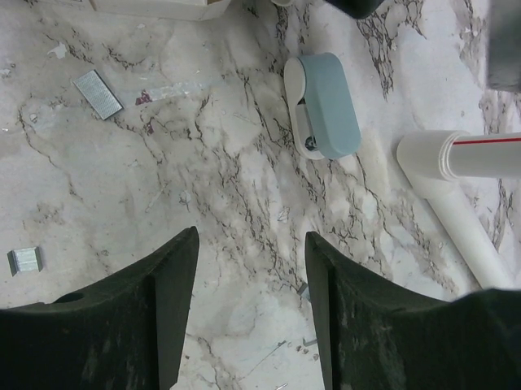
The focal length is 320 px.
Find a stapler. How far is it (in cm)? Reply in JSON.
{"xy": [324, 125], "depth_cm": 18.1}
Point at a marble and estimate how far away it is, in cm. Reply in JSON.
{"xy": [96, 191], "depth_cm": 18.0}
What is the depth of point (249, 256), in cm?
21.9
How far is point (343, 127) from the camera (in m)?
0.184
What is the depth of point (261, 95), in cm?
20.5
